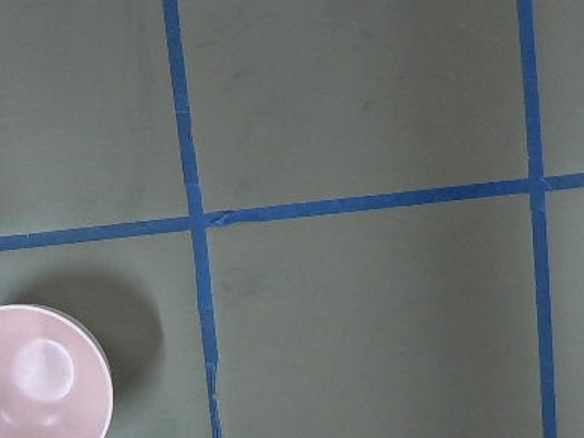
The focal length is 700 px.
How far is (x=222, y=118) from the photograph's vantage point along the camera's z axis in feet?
1.56

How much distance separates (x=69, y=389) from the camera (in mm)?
480

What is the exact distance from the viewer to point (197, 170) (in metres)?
0.48

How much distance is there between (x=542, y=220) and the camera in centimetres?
50.3

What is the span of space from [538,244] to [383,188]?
116mm

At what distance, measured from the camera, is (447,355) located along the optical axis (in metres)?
0.51

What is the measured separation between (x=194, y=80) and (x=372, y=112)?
0.403ft

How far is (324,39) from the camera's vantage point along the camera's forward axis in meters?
0.48

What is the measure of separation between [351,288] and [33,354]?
229 millimetres

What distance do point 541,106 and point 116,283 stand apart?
0.32m

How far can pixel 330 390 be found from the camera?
503 millimetres

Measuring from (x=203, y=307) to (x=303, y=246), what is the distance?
8.2 cm

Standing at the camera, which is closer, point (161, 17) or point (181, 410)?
point (161, 17)

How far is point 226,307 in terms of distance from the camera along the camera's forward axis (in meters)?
0.49

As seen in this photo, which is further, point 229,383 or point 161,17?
point 229,383

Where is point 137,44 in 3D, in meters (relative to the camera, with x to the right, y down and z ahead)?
(-0.104, -0.118, 0.467)

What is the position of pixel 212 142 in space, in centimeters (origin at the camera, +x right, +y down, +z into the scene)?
(-5.4, -5.3, 47.8)

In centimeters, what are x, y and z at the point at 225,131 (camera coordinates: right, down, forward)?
(-4.6, -6.0, 47.8)

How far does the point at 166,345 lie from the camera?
490 millimetres

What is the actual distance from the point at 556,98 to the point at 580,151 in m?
0.04

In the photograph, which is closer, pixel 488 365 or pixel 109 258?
pixel 109 258
